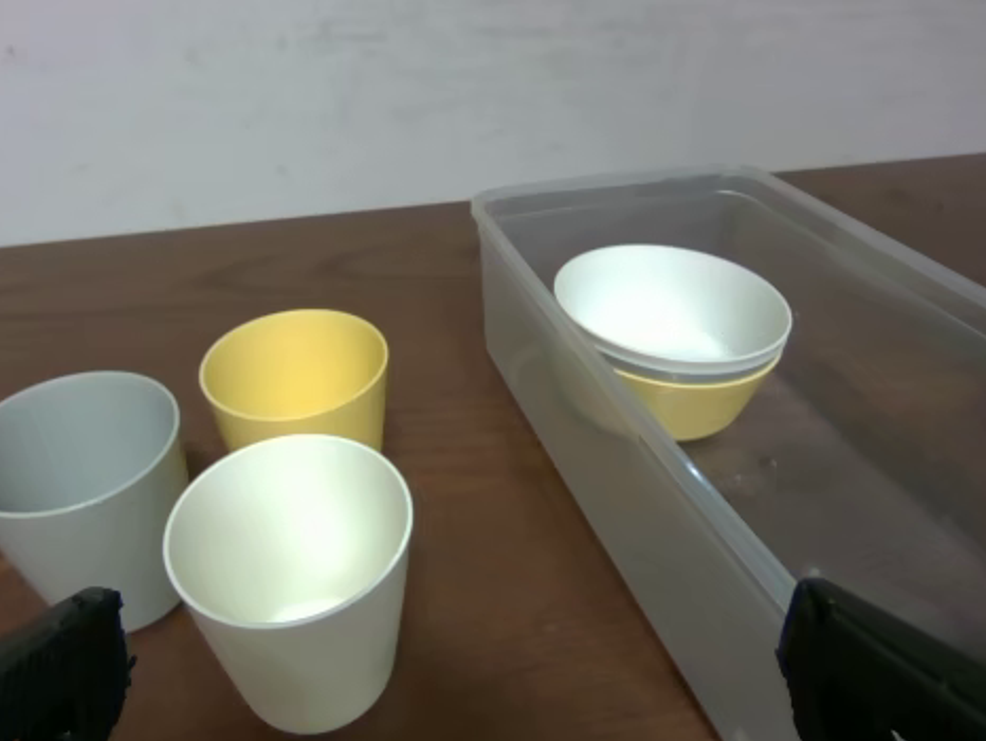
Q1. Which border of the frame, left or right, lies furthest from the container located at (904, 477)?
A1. left

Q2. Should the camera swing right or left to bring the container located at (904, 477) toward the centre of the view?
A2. right

